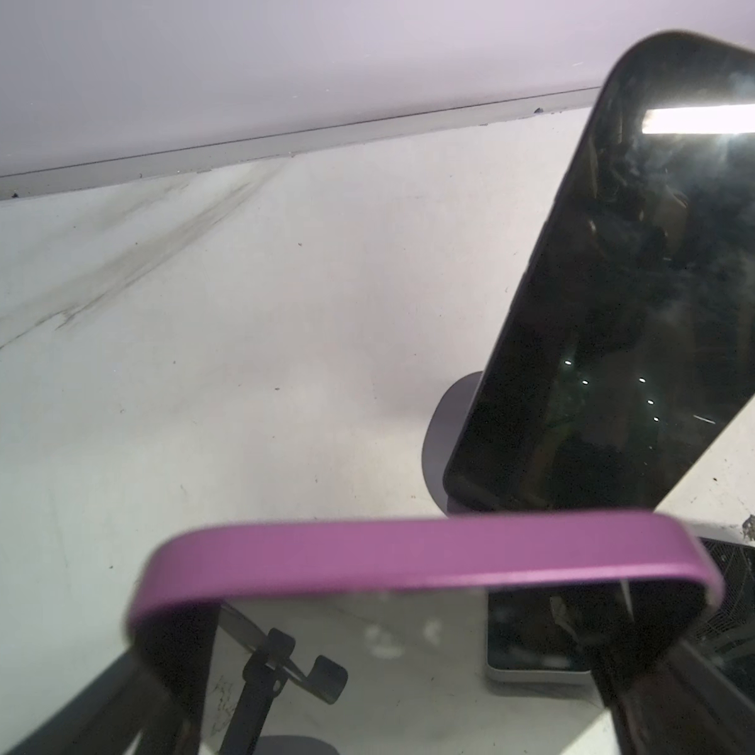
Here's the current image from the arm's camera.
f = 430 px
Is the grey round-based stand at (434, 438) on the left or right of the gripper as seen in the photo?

Right

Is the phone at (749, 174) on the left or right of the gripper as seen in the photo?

Right

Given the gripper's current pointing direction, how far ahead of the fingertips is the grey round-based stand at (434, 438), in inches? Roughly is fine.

Around 5 inches

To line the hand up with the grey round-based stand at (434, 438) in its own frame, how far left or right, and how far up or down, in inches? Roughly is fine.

1 inch to the right and 2 inches down

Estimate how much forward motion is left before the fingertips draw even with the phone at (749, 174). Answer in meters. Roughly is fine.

Around 0.04 meters

